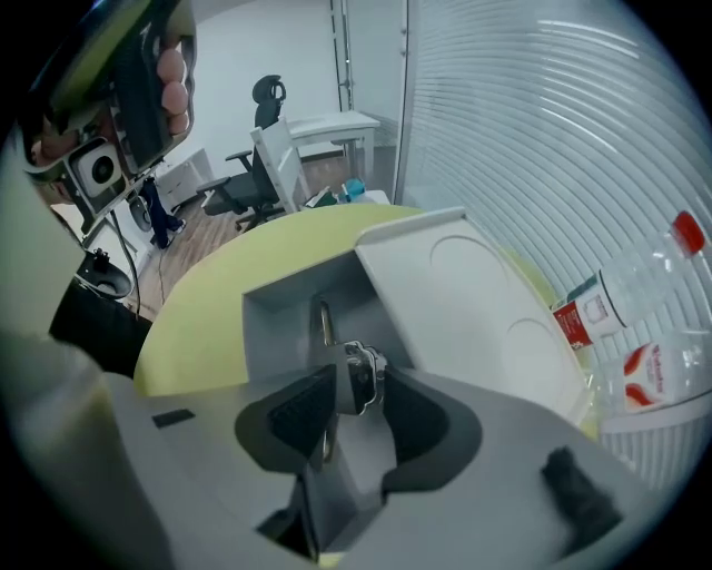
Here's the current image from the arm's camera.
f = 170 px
What's the depth of the lid at x=467, y=302 in this frame? Measure in cm. Just the number.
Answer:
11.8
From where this photo was taken, how far away is the box at x=284, y=306? Measure in cm. Just the number.
Answer:
18.1
i need the depth for the spot at pixel x=335, y=286
Measure in cm. Just the number.
Answer:
18.6
By how much does the camera's distance to the spot at pixel x=324, y=215 exceed its distance to the spot at pixel x=250, y=359? Measure in cm. Just the number.
Answer:
18.1
